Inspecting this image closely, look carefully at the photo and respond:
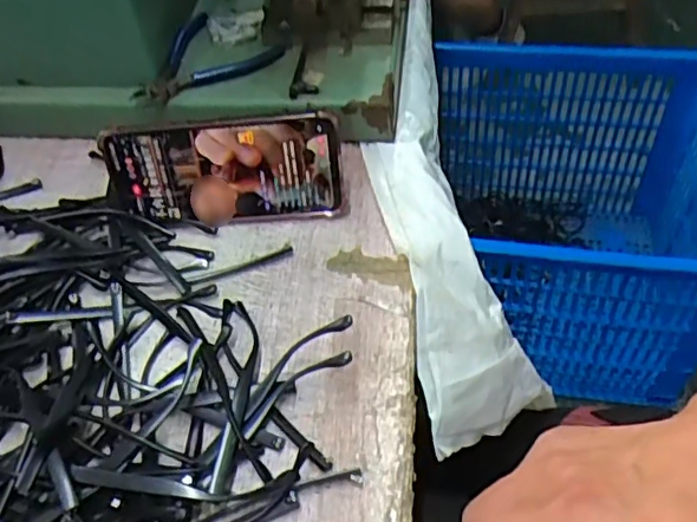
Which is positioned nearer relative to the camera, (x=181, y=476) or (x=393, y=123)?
(x=181, y=476)

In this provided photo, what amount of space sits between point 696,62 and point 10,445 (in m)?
1.178

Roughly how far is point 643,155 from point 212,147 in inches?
44.17

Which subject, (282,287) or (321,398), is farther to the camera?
(282,287)

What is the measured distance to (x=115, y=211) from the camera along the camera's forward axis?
1.573ft

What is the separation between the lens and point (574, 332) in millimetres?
1035

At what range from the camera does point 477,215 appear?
4.517 ft

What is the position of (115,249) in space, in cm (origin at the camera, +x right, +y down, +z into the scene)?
(-16.5, -0.8, 46.8)

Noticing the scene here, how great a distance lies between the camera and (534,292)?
38.31 inches

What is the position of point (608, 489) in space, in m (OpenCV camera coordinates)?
(0.092, 0.081, 0.234)

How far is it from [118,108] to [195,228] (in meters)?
0.131

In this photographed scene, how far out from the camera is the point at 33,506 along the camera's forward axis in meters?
0.358

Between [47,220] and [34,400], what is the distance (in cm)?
16.3

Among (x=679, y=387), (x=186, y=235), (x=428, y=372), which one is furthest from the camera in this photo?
(x=679, y=387)

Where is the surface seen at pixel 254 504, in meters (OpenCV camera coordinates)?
(-0.050, 0.131, 0.356)

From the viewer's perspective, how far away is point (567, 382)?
113.6 cm

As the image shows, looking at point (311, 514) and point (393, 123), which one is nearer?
point (311, 514)

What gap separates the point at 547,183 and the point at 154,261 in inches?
45.27

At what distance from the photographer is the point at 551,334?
41.20 inches

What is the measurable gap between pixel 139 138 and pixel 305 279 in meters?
0.149

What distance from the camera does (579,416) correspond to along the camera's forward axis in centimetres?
54.4

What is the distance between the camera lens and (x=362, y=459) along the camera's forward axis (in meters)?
0.371

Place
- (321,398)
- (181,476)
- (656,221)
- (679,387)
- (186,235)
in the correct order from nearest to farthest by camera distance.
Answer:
(181,476)
(321,398)
(186,235)
(679,387)
(656,221)
